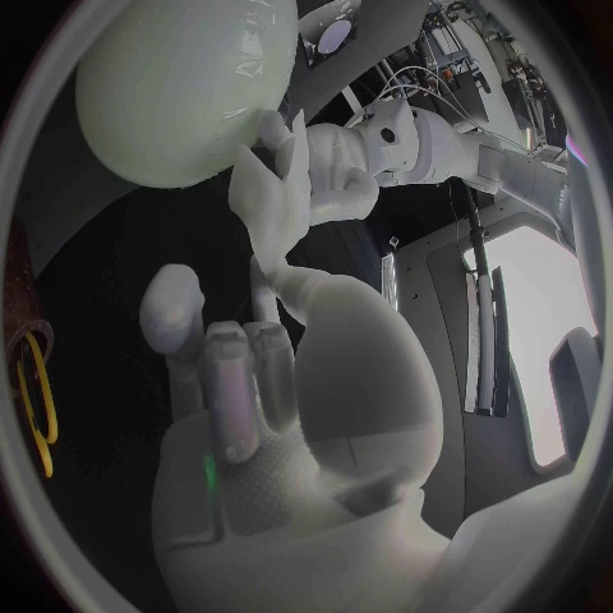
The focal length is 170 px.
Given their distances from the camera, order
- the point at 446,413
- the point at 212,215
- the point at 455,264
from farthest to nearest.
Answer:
the point at 455,264 → the point at 446,413 → the point at 212,215

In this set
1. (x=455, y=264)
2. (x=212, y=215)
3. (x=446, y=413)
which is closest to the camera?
(x=212, y=215)

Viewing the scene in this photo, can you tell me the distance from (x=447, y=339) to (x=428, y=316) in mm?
314

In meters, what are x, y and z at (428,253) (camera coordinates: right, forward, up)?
(1.737, 1.949, 0.578)

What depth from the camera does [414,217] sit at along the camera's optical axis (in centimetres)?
215.8

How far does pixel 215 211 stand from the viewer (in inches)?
23.76

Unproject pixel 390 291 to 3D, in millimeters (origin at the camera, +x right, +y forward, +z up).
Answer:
(1130, 2033, 146)

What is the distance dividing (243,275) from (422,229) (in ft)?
8.867

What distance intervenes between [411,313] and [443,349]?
519 mm

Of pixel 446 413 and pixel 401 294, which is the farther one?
pixel 401 294

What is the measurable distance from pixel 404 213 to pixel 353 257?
1414mm

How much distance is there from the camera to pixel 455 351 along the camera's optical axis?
1104mm

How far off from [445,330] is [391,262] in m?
1.346

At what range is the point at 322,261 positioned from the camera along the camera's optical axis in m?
1.167

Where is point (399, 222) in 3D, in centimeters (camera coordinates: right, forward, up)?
(150.7, 230.5, 103.4)

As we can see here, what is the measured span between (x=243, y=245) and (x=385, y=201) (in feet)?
7.887

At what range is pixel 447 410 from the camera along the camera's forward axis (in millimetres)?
915

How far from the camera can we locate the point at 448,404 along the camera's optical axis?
93.3 cm

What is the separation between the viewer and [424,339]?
138.9 centimetres

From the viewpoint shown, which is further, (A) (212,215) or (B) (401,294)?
(B) (401,294)

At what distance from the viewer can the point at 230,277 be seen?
2.061 ft

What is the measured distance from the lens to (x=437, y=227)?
2038 mm
